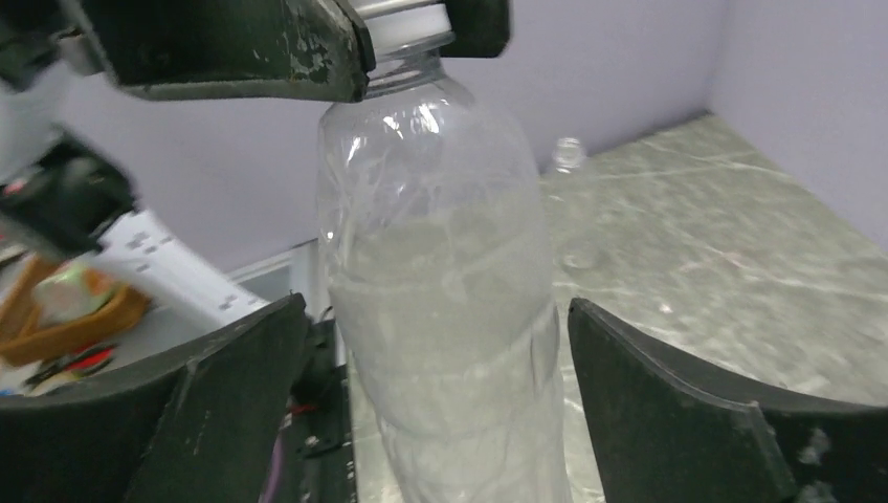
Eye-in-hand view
Do the gripper's fingertips sit within 0.1 meters of the bottle located at (436, 252), measured in a straight line?
1) No 2) Yes

2

To get to the bottle located at (436, 252), does the white cap located at (417, 23) need to travel up or down in the frame?
1) down 2) up

1

